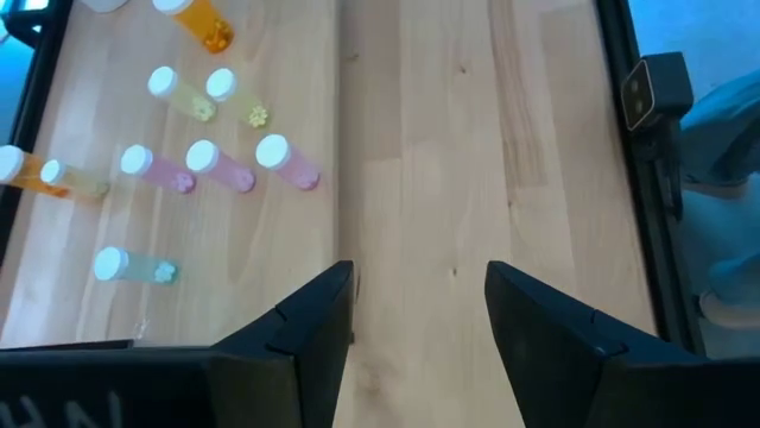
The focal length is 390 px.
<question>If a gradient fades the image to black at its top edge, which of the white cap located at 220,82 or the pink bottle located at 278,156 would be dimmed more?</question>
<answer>the white cap</answer>
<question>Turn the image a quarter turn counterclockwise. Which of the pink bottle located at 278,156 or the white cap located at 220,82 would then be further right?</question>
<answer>the pink bottle</answer>
